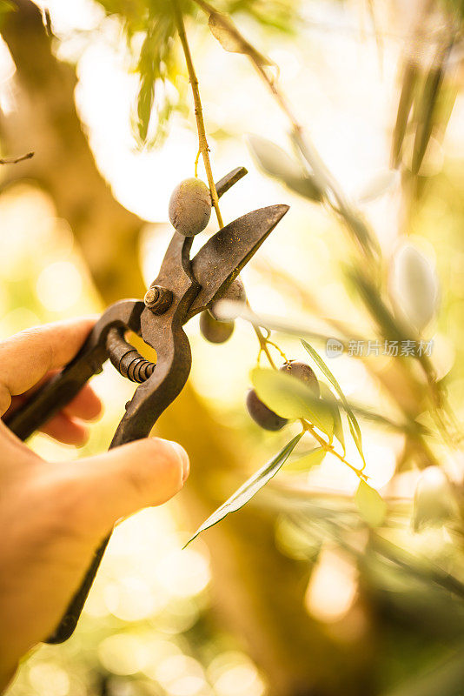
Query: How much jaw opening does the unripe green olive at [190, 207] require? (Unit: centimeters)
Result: 1.4cm
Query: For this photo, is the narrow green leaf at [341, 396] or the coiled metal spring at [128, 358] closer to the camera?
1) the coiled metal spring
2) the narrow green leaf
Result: 2
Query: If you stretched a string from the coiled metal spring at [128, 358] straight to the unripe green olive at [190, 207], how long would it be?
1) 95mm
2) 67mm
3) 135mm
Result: 2
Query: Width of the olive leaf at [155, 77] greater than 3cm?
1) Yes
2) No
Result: 2
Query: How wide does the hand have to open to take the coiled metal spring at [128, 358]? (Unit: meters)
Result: 0.011m
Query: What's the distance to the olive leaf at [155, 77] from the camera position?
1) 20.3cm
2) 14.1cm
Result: 1
